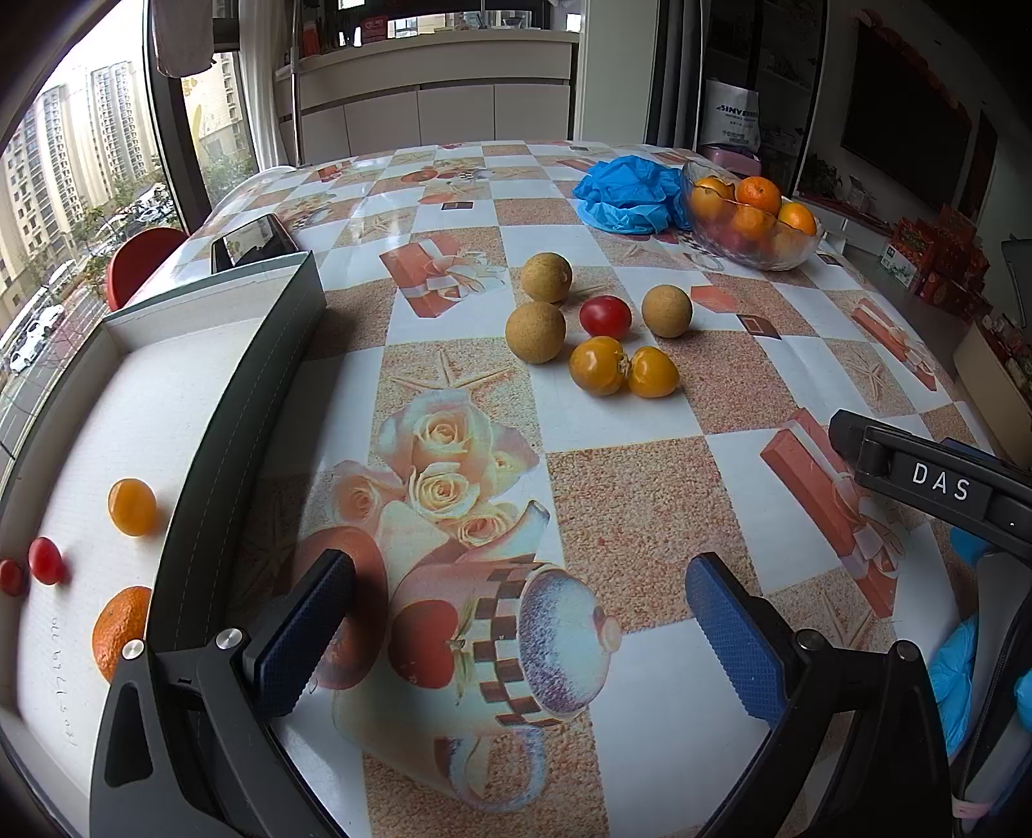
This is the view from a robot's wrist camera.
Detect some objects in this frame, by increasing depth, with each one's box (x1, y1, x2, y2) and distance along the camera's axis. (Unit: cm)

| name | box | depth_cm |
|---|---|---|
| yellow cherry tomato | [568, 336, 629, 396] | 14.2 |
| yellow cherry tomato | [628, 346, 679, 398] | 14.5 |
| red cherry tomato | [579, 295, 632, 340] | 16.6 |
| orange fruit | [731, 205, 775, 242] | 20.5 |
| clear glass bowl | [681, 161, 823, 271] | 21.5 |
| orange fruit | [778, 202, 817, 236] | 21.5 |
| orange fruit | [689, 186, 729, 224] | 22.3 |
| orange fruit | [735, 176, 781, 216] | 22.7 |
| blue plastic glove | [573, 155, 690, 235] | 25.0 |
| black smartphone | [212, 213, 300, 273] | 25.9 |

